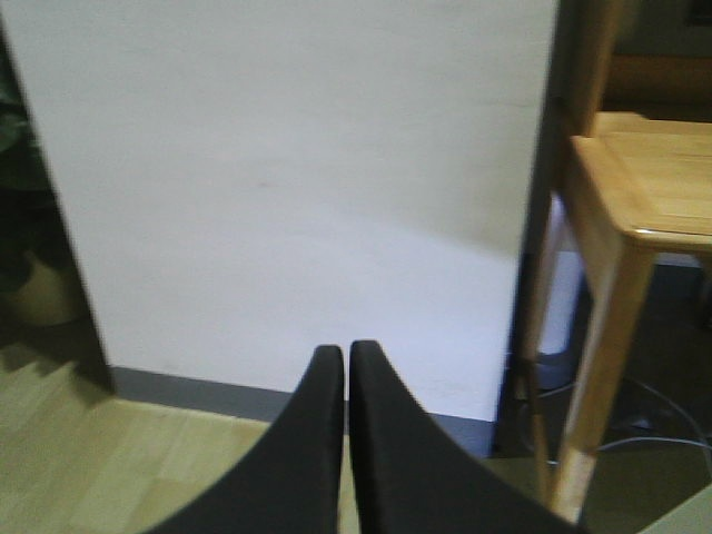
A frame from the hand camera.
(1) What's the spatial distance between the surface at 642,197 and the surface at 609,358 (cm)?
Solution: 20.4 centimeters
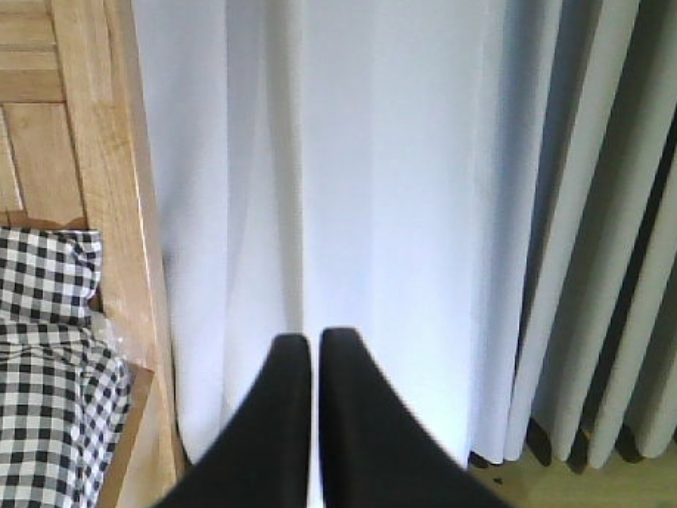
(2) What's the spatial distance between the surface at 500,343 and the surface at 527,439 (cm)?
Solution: 31.1 centimeters
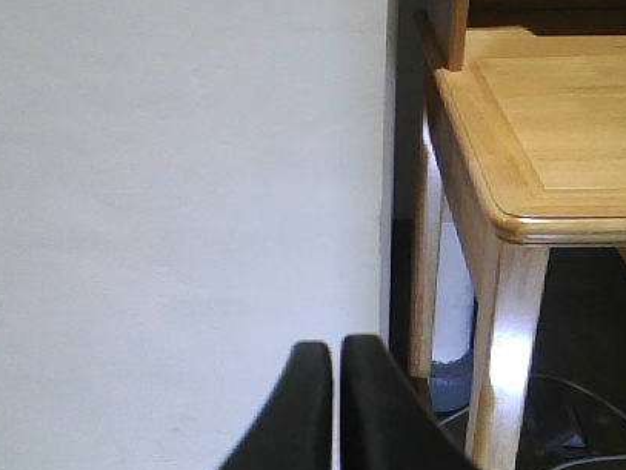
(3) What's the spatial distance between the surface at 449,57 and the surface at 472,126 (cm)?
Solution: 14.4 centimeters
